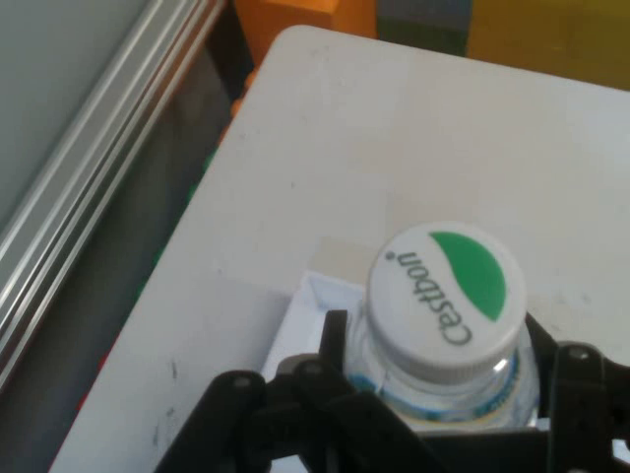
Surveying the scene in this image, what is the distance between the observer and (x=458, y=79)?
0.605 meters

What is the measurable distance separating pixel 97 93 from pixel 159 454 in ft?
1.421

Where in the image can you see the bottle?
(445, 325)

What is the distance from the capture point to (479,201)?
0.545 meters

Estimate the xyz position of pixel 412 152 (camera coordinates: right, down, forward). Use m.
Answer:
(0.094, -0.081, 0.577)

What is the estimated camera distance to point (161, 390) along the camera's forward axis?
512 mm

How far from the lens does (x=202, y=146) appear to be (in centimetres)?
95.5

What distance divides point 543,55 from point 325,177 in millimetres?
543

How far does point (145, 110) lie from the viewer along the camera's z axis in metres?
0.733

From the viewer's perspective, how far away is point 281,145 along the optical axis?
60.2 cm

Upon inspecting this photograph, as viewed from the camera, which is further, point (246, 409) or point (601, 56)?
point (601, 56)

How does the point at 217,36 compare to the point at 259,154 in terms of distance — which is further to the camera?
the point at 217,36

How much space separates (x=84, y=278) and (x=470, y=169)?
1.544ft

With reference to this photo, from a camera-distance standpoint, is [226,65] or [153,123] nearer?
[153,123]

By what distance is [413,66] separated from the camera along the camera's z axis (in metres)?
0.620

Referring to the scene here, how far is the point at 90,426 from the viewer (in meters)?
0.507

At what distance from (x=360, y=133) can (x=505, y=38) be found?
0.469 metres

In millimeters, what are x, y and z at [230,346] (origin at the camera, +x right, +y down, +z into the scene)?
(-74, 97, 520)
